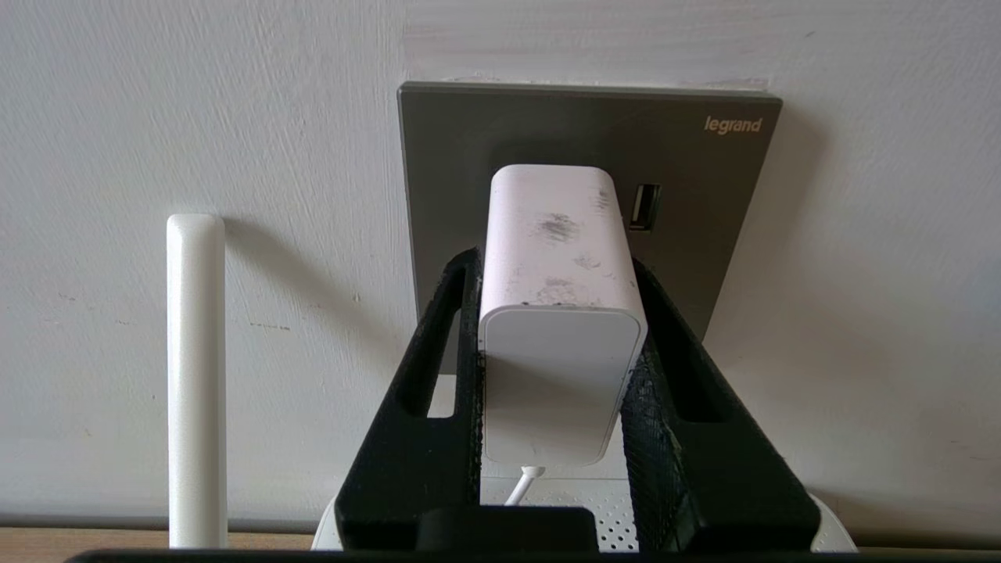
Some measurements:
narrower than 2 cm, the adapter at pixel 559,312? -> No.
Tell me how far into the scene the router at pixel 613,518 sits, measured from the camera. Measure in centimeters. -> 20 cm.
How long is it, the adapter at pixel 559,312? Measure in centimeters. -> 7 cm.
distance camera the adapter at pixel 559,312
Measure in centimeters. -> 9 cm.
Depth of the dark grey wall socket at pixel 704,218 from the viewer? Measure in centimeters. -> 13 cm.
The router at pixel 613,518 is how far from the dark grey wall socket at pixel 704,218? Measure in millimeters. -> 130 mm.
